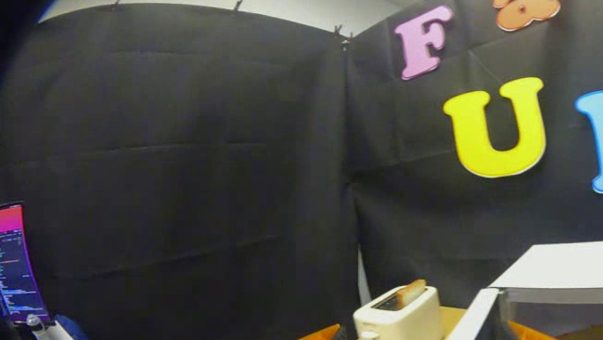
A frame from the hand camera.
**Question:** farther from camera: point (460, 162) than point (271, 115)? Yes or no?
**Answer:** No

**Question:** From this vantage point, how far off is point (360, 336)? Round it.
**Answer:** Point (360, 336) sits 50 cm from the camera.

**Question:** Is it point (574, 263) or point (398, 84) that's closer to the camera?
**Answer:** In the comparison between point (574, 263) and point (398, 84), the closer to the camera is point (574, 263).

